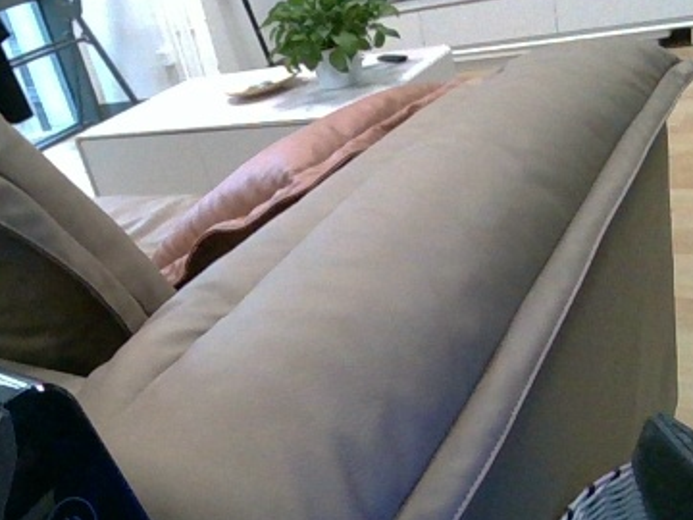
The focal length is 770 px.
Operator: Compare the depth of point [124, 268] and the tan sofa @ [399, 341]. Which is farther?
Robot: point [124, 268]
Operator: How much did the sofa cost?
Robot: Can't tell from the photo.
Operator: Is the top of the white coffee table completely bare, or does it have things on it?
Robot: The coffee table has a few things on it.
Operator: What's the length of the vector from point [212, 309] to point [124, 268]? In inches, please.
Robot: 5.8 in
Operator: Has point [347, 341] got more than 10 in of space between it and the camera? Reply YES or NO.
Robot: YES
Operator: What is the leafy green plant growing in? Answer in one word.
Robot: Pot
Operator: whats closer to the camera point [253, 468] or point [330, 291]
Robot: point [253, 468]
